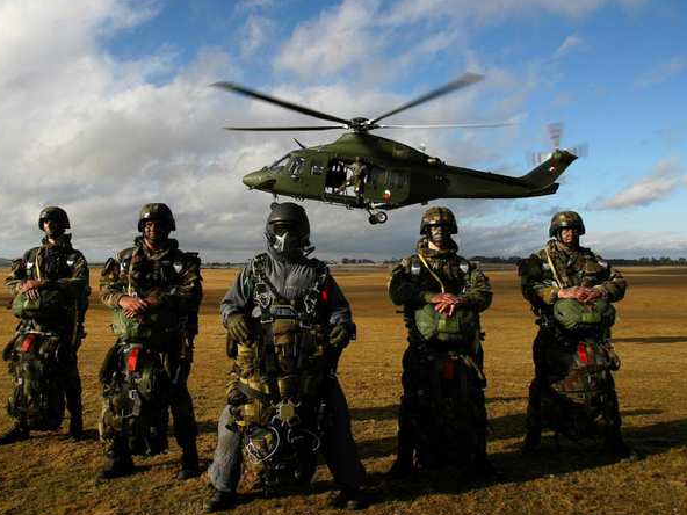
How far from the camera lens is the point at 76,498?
4605 millimetres

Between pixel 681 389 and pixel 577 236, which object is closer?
pixel 577 236

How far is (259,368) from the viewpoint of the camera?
4.41 meters

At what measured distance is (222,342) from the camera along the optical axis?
14861 mm

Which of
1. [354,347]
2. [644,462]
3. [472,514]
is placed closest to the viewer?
[472,514]

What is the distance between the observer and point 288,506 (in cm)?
458

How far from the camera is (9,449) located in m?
5.80

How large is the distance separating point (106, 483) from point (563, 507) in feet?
14.2

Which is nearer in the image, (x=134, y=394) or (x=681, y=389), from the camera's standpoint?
(x=134, y=394)

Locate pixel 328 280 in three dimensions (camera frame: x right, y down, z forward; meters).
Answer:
(-0.14, 0.21, 4.77)

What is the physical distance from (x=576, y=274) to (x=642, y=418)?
9.21 feet

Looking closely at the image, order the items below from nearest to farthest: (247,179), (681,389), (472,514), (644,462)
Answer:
(472,514), (644,462), (681,389), (247,179)

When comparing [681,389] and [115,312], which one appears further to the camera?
[681,389]

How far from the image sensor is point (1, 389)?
28.0 feet

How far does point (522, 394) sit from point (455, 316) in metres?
4.58

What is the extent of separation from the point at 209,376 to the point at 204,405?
2.23 m

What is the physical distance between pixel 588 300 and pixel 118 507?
522cm

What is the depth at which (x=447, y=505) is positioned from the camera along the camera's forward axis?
4.64 metres

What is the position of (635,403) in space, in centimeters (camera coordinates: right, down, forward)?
(468, 234, 842)

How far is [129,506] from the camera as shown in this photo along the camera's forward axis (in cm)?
448

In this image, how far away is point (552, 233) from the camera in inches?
260

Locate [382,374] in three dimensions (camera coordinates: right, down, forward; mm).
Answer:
(802, 2456, 10746)

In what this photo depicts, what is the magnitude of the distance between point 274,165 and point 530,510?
16108 mm
